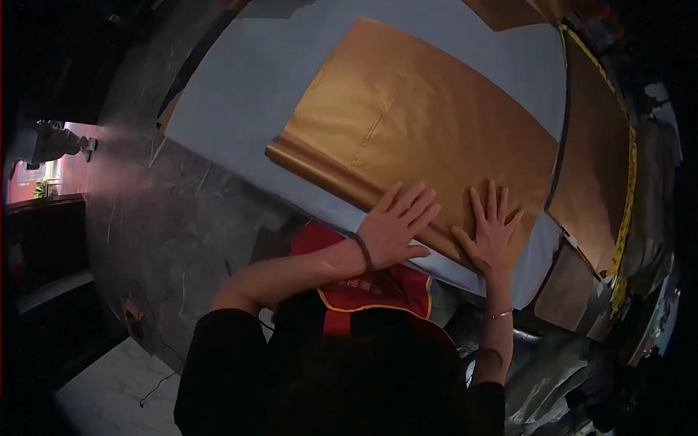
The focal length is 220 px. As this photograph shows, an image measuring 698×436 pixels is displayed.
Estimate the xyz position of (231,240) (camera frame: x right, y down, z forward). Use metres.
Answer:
(-0.551, 0.104, 0.946)

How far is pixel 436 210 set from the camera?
0.327 meters

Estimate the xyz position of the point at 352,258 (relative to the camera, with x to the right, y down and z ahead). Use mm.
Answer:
(5, 53, 296)

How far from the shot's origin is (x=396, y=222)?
0.316 meters

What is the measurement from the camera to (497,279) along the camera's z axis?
12.16 inches

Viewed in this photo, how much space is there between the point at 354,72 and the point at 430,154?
0.633 feet

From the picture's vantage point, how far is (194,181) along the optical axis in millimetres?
882

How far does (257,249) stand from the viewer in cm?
61.4

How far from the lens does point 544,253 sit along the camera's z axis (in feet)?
1.133

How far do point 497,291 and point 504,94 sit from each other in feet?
1.215

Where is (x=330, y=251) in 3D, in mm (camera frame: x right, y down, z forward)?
(-24, 44, 297)

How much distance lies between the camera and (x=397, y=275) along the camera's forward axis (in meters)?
0.454

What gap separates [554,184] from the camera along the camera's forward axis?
32.0 cm

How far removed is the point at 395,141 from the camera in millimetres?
341
